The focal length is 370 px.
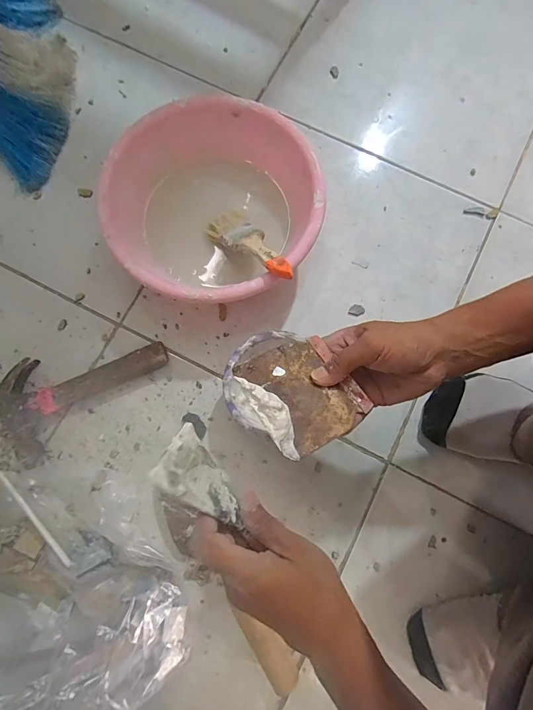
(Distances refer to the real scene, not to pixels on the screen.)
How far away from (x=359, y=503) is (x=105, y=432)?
0.339 m

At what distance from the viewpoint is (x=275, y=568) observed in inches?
10.85

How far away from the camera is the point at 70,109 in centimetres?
56.8

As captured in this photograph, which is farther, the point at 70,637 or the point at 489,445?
the point at 489,445

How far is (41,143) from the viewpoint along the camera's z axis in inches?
21.57

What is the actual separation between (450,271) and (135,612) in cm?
57.8

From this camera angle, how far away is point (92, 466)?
0.468m

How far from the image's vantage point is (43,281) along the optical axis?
521 millimetres

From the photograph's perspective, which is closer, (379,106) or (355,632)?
(355,632)

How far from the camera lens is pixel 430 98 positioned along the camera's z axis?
0.590m

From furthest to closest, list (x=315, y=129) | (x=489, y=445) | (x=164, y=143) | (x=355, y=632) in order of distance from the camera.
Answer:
(x=315, y=129)
(x=164, y=143)
(x=489, y=445)
(x=355, y=632)

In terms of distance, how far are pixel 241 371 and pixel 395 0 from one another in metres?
0.675

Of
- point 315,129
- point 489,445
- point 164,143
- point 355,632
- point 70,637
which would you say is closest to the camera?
point 355,632

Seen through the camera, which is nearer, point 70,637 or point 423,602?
point 70,637

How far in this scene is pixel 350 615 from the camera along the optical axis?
274mm

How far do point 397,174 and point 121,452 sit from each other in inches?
22.03

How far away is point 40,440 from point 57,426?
0.026 metres

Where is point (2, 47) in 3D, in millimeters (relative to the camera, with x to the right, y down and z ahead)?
(-390, -454, 548)

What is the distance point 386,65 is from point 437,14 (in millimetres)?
119

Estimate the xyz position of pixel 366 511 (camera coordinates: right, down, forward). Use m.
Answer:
(0.126, 0.197, 0.466)

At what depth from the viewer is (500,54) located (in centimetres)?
60.3

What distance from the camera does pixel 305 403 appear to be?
0.336 metres

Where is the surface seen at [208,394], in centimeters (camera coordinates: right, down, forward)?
(-7.7, 5.2, 49.2)
